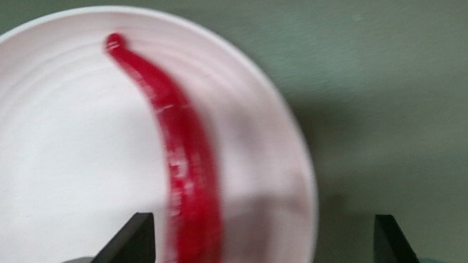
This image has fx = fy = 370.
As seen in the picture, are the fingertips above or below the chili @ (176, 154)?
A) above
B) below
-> B
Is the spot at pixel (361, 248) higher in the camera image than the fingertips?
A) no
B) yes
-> A
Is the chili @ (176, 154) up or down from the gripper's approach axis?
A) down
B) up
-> B
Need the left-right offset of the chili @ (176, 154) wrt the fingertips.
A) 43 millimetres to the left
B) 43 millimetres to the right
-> A
